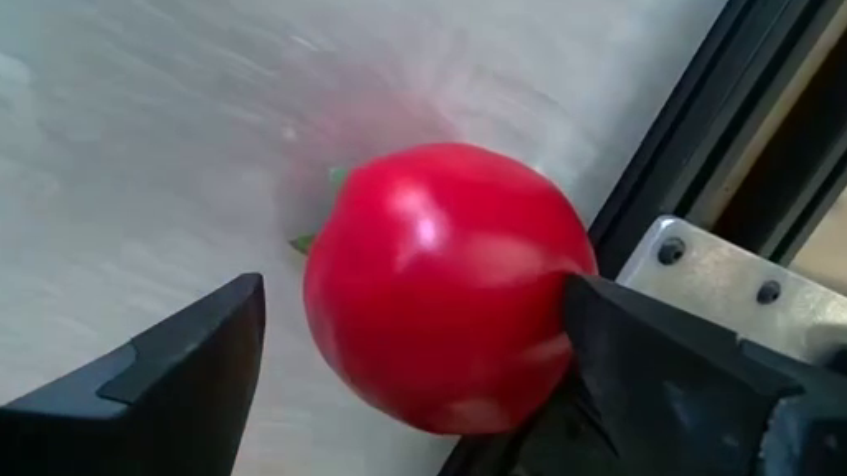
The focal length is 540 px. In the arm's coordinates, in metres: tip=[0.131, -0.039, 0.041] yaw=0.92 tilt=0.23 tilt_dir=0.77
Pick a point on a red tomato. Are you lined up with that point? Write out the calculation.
Red tomato: at (445, 285)
Going straight down, the gripper lands at: (424, 295)
Error right in the picture ≈ 0.005 m
Error up in the picture ≈ 0.001 m
Picture right, in the arm's axes = (cos(yaw), sin(yaw)) = (cos(0.92), sin(0.92)) = (0.606, 0.796)
Picture up, in the arm's axes = (-sin(yaw), cos(yaw)) = (-0.796, 0.606)
Move = error right · picture right + error up · picture up = 0.005 · (0.606, 0.796) + 0.001 · (-0.796, 0.606) = (0.002, 0.005) m
Goal = tip + move = (0.131, -0.039) + (0.002, 0.005) = (0.133, -0.034) m
Length of the move = √(0.002² + 0.005²) = 0.005 m
Lined up (within 0.02 m)? 0.005 < 0.02, so yes
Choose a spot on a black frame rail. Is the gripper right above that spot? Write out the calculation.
Black frame rail: at (760, 88)
Going straight down, the gripper lands at: (424, 295)
Error right in the picture ≈ 0.127 m
Error up in the picture ≈ 0.029 m
Picture right, in the arm's axes = (cos(yaw), sin(yaw)) = (cos(0.92), sin(0.92)) = (0.606, 0.796)
Picture up, in the arm's axes = (-sin(yaw), cos(yaw)) = (-0.796, 0.606)
Move = error right · picture right + error up · picture up = 0.127 · (0.606, 0.796) + 0.029 · (-0.796, 0.606) = (0.054, 0.119) m
Goal = tip + move = (0.131, -0.039) + (0.054, 0.119) = (0.185, 0.080) m
Length of the move = √(0.054² + 0.119²) = 0.131 m
Lined up (within 0.02 m)? 0.131 ≥ 0.02, so no
